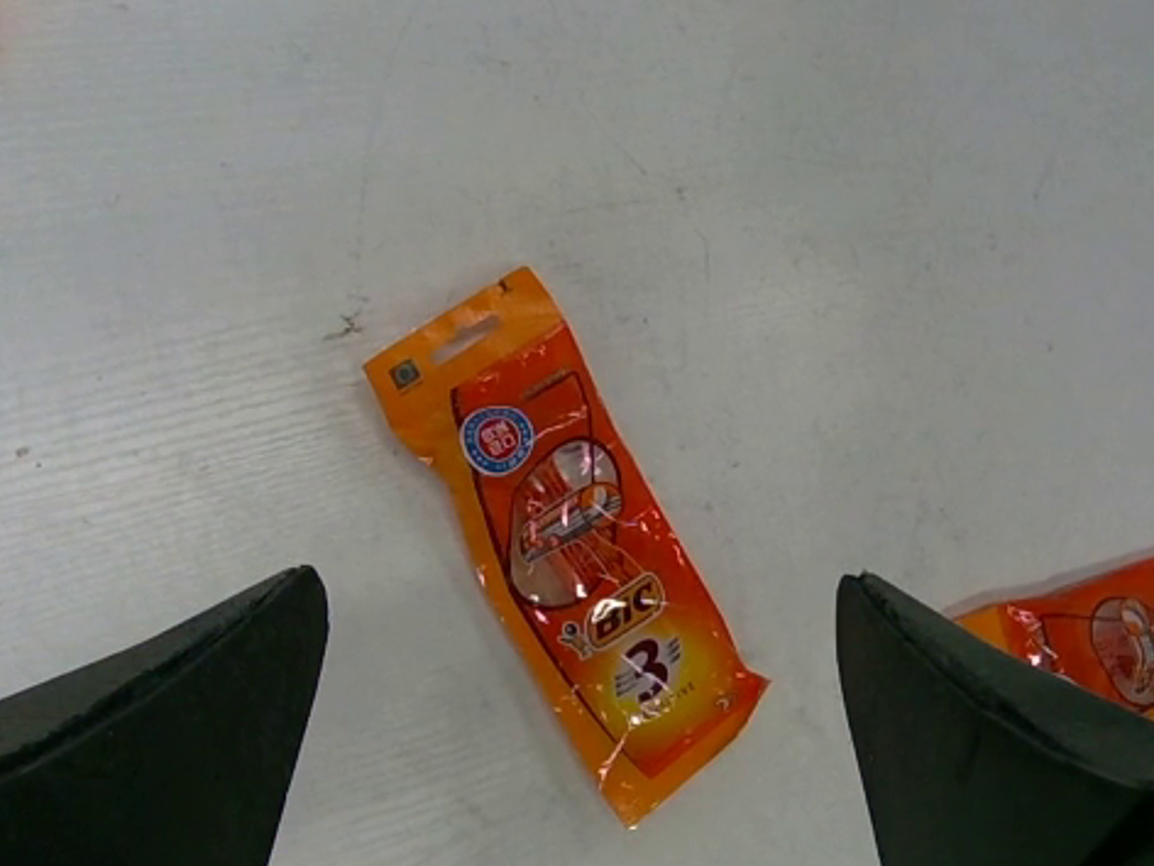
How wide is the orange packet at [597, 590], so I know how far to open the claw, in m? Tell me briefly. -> The real width of the orange packet at [597, 590] is roughly 0.068 m.
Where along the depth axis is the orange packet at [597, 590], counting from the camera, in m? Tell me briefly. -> The orange packet at [597, 590] has a depth from the camera of 0.335 m.
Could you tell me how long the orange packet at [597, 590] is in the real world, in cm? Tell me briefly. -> In real life, the orange packet at [597, 590] is about 17.9 cm long.
